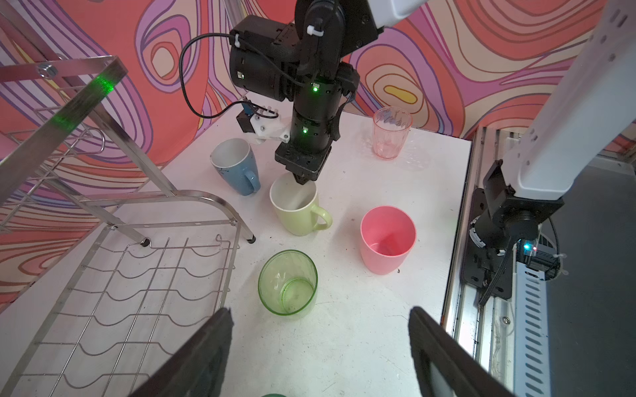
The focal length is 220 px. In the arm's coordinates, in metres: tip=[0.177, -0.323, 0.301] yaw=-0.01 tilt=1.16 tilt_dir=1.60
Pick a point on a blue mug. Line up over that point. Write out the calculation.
Blue mug: at (237, 167)
Going straight down, the gripper lands at: (335, 372)
Offset right in the picture ~ -0.172 m
Offset up in the picture ~ 0.295 m
Picture right, in the arm's axes = (cos(yaw), sin(yaw)) = (cos(-0.01), sin(-0.01)) = (1.000, -0.010)
Picture up, in the arm's axes = (-sin(yaw), cos(yaw)) = (0.010, 1.000)
Move = offset right * picture right + offset up * picture up = -0.172 * (1.000, -0.010) + 0.295 * (0.010, 1.000) = (-0.169, 0.297) m
Target = tip + move = (0.177, -0.323) + (-0.169, 0.297) = (0.008, -0.026) m
Distance to move = sqrt((-0.169)**2 + 0.297**2) = 0.342 m
Lined up already (within 0.02 m)? 0.342 >= 0.02, so no
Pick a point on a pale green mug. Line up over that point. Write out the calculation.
Pale green mug: at (299, 222)
Going straight down, the gripper lands at: (335, 372)
Offset right in the picture ~ -0.052 m
Offset up in the picture ~ 0.199 m
Picture right, in the arm's axes = (cos(yaw), sin(yaw)) = (cos(-0.01), sin(-0.01)) = (1.000, -0.010)
Picture up, in the arm's axes = (-sin(yaw), cos(yaw)) = (0.010, 1.000)
Move = offset right * picture right + offset up * picture up = -0.052 * (1.000, -0.010) + 0.199 * (0.010, 1.000) = (-0.050, 0.200) m
Target = tip + move = (0.177, -0.323) + (-0.050, 0.200) = (0.127, -0.123) m
Distance to move = sqrt((-0.050)**2 + 0.200**2) = 0.206 m
Lined up already (within 0.02 m)? 0.206 >= 0.02, so no
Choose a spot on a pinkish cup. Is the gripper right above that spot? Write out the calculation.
Pinkish cup: at (387, 228)
Going straight down, the gripper lands at: (335, 372)
Offset right in the picture ~ 0.100 m
Offset up in the picture ~ 0.180 m
Picture right, in the arm's axes = (cos(yaw), sin(yaw)) = (cos(-0.01), sin(-0.01)) = (1.000, -0.010)
Picture up, in the arm's axes = (-sin(yaw), cos(yaw)) = (0.010, 1.000)
Move = offset right * picture right + offset up * picture up = 0.100 * (1.000, -0.010) + 0.180 * (0.010, 1.000) = (0.102, 0.179) m
Target = tip + move = (0.177, -0.323) + (0.102, 0.179) = (0.279, -0.144) m
Distance to move = sqrt(0.102**2 + 0.179**2) = 0.206 m
Lined up (within 0.02 m)? 0.206 >= 0.02, so no
